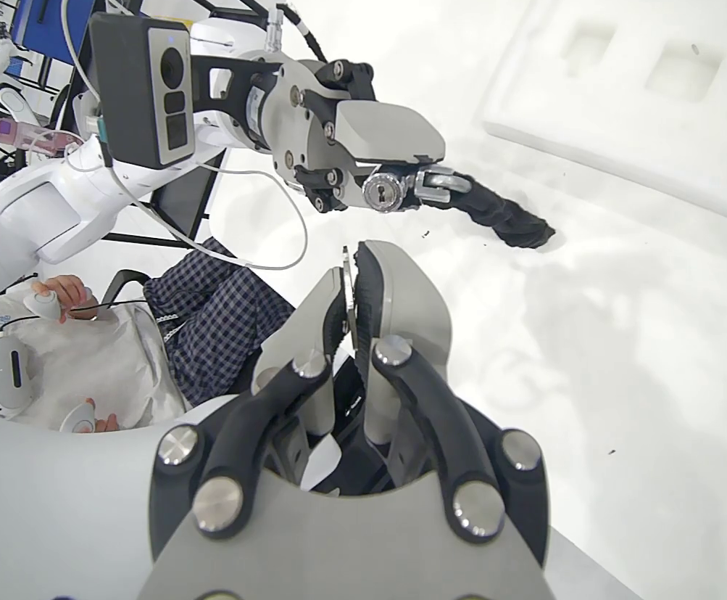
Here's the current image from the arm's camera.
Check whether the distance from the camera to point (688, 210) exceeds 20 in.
No
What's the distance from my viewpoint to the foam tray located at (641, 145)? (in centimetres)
It's 29.5 cm away.
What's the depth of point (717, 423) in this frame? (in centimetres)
Point (717, 423) sits about 29.4 cm away.
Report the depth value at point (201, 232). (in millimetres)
Depth: 1132 mm.
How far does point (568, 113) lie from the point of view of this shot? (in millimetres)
About 327 mm from the camera.
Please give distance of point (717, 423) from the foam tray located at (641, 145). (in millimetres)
roughly 259 mm
